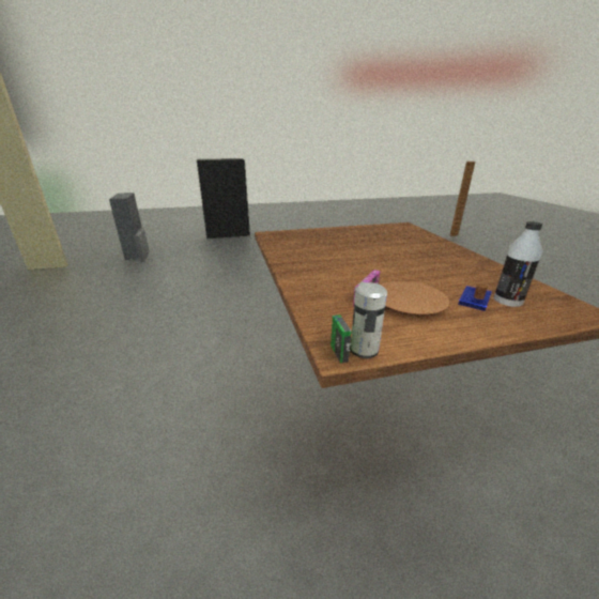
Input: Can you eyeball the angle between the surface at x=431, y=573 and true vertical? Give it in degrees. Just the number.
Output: 90
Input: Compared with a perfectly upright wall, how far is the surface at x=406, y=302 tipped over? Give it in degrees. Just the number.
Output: 90
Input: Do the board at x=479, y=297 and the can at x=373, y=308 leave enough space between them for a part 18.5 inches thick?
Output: No
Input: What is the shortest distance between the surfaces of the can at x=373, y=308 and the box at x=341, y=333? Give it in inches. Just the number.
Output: 0.5
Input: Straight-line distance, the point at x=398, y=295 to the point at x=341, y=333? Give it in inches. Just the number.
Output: 12.8
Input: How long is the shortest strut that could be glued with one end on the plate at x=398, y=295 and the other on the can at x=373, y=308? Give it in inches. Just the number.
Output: 5.2
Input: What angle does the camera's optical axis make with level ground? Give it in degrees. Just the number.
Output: 28
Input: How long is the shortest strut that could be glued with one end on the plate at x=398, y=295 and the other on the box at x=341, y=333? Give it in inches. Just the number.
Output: 6.8
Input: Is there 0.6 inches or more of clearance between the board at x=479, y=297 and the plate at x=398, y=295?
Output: Yes
